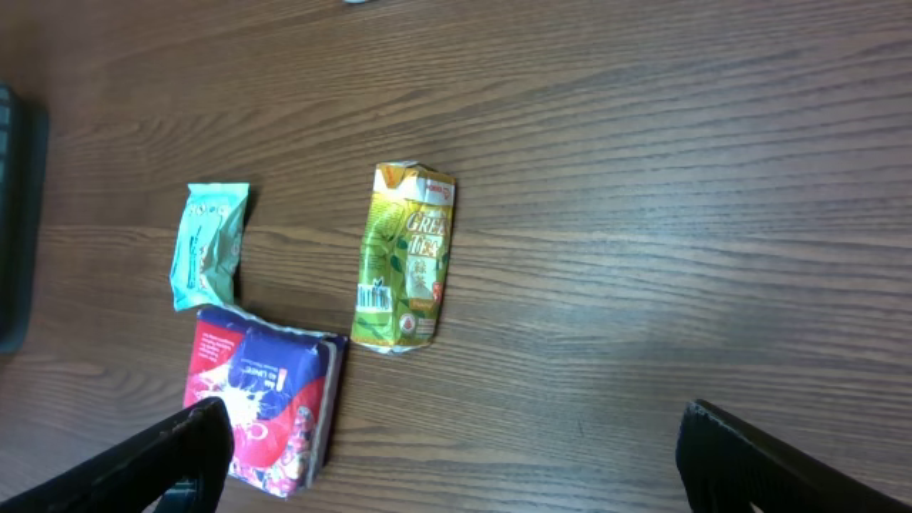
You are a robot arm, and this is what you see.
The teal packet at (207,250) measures 63 mm across.
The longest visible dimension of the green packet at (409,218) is 133 mm.
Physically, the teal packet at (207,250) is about 119 mm in length.
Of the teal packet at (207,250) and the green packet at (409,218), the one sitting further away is the teal packet.
